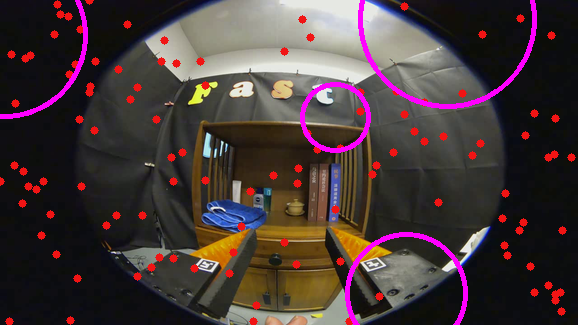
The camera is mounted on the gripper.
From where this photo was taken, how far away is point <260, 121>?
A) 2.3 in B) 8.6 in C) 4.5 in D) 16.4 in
D

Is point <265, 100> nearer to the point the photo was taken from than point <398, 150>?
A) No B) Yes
A

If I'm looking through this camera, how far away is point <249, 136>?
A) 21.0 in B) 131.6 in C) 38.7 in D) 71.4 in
A

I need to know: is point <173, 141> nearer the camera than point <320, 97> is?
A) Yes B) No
A

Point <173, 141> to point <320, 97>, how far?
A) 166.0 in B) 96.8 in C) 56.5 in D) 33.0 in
C

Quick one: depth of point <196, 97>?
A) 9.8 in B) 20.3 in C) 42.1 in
C

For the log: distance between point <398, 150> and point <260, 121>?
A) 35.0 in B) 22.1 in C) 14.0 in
A

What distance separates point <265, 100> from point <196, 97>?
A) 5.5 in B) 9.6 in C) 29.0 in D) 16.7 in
C

